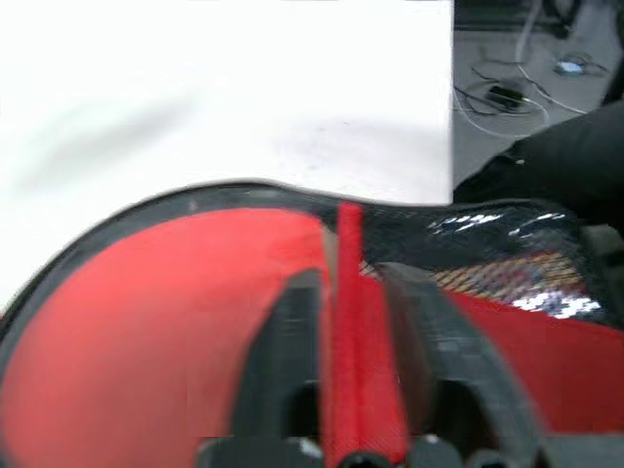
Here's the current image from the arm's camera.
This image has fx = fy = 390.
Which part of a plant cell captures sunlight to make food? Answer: The chloroplast
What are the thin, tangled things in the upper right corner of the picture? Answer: Cables on the floor
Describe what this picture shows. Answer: A gripper is positioned around a narrow red strip over a red item with a shiny black edge, beside a white surface, with cables on a grey floor in the background.
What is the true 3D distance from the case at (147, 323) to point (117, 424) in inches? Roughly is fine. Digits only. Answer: 1
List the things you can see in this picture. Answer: Gripper fingers, red strip, red and black item, white surface, cables, grey floor
